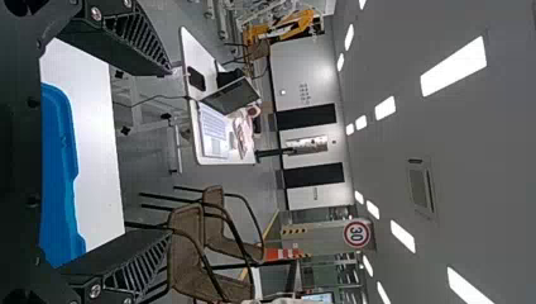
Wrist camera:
Measured across, the red-rimmed round sign comes to 1.4 feet.
Of the laptop @ (x=237, y=94) and the red-rimmed round sign, the one sitting further away is the red-rimmed round sign.
